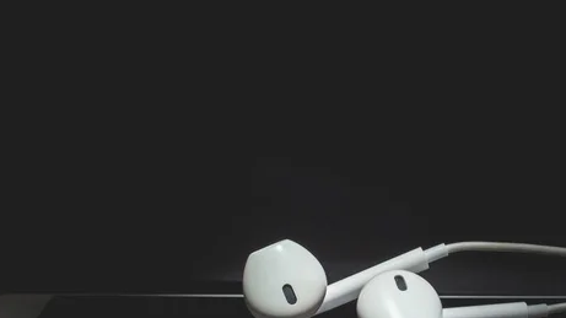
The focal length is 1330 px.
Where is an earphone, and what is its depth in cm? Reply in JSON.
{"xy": [426, 317], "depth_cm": 25.7}
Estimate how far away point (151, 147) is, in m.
0.281
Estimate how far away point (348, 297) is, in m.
0.272
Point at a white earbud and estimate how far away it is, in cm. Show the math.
Pixel: (305, 281)
Edge pixels: (243, 291), (427, 267)
Apparent size = sqrt((427 - 243)^2 + (291 - 267)^2) = 186 px
Actual size ≈ 3.6 cm
Distance = focal length * actual size / apparent size = 1330 * 3.6 / 186 = 25.7 cm
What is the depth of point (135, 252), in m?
0.289
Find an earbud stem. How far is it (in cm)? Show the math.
Pixel: (367, 275)
Edge pixels: (317, 311), (424, 253)
Apparent size = sqrt((424 - 317)^2 + (311 - 253)^2) = 122 px
Actual size ≈ 2.5 cm
Distance = focal length * actual size / apparent size = 1330 * 2.5 / 122 = 27.3 cm
